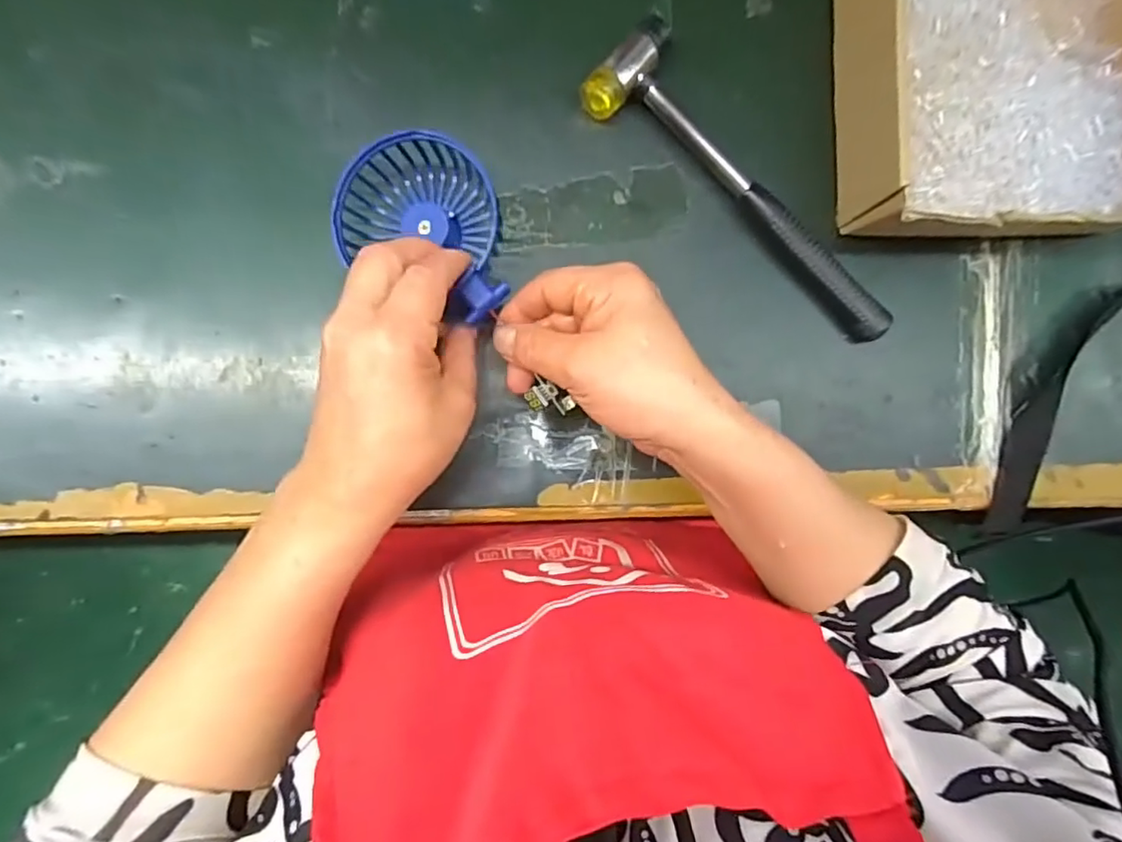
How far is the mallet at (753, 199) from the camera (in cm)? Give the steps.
Edges: (625, 37), (857, 343)
Real size: about 23.9 cm
Size in pixels = sqrt((857 - 625)^2 + (343 - 37)^2) = 384 px
Focal length: about 600 px
Depth = focal length * real size / size in pixels = 600 * 23.9 / 384 = 37.3 cm
